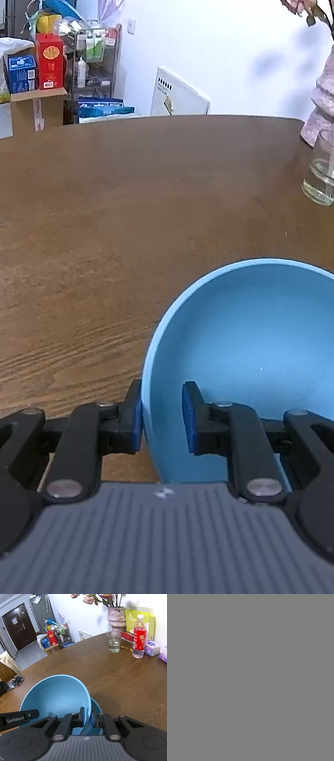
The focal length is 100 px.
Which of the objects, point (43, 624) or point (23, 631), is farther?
point (23, 631)

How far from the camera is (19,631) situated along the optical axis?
11.345ft

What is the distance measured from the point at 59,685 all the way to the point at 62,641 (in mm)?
2085

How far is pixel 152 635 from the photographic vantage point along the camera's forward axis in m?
0.418

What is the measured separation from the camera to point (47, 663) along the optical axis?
581 mm

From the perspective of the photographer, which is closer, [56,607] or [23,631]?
[56,607]

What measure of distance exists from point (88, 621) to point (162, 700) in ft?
3.902

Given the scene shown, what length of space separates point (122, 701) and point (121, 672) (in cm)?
14.8

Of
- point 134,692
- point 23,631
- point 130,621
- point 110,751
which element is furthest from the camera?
point 23,631

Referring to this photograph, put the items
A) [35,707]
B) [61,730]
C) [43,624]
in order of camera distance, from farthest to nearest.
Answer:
[43,624] > [35,707] > [61,730]

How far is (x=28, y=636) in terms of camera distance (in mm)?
3796

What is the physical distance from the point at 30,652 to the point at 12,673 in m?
3.061

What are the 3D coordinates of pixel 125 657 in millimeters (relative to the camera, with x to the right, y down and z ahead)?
(219, -110, 465)

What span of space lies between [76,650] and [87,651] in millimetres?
90

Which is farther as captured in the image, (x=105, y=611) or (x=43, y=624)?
(x=43, y=624)

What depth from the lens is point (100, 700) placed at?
320 mm

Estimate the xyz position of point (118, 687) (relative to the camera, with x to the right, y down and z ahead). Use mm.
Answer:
(132, 34, 344)

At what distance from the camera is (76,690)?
18.2cm

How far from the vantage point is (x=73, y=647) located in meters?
0.652

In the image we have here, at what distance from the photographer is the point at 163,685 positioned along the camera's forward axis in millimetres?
295

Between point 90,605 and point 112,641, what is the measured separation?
732mm

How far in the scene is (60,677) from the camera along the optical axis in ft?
0.601

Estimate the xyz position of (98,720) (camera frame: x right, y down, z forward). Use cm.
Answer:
(1.6, 4.4, 9.2)
